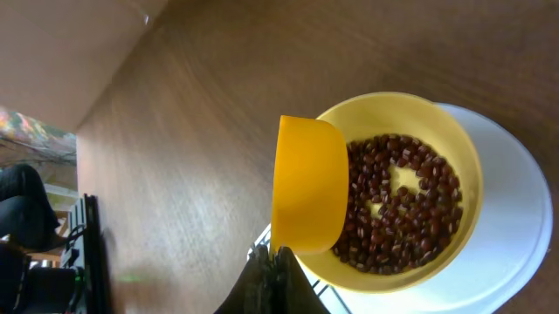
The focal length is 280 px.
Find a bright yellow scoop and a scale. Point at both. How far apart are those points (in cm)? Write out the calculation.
Bright yellow scoop: at (309, 201), depth ≈ 10.8 cm
Scale: at (495, 264), depth ≈ 15.3 cm
Difference in the image plane ≈ 11.5 cm
Depth difference = 15.3 - 10.8 = 4.5 cm
Distance = √(difference in the image plane² + depth difference²) = √(11.5² + 4.5²) = 12.3 cm
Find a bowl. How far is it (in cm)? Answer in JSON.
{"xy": [376, 113], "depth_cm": 19.3}
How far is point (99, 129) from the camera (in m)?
0.699
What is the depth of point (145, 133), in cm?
54.5
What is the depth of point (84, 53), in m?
0.727
